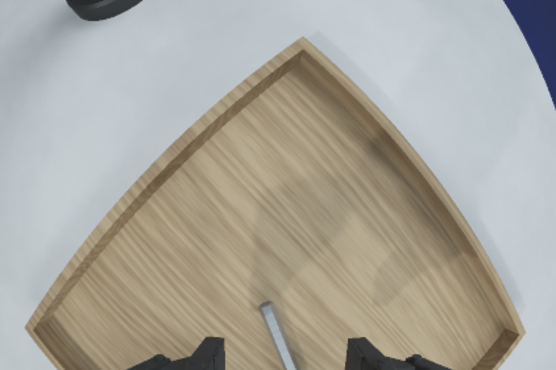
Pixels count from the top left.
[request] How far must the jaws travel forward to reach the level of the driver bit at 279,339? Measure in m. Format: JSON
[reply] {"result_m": 0.028}
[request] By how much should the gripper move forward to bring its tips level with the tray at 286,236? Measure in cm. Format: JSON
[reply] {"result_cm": 3.5}
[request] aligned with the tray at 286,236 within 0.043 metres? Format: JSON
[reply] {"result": false}
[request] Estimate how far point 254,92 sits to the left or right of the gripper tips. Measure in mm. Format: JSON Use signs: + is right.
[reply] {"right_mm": -17}
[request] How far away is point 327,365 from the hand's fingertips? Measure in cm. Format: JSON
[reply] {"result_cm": 5.5}
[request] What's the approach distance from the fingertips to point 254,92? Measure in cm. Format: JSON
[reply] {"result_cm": 2.2}
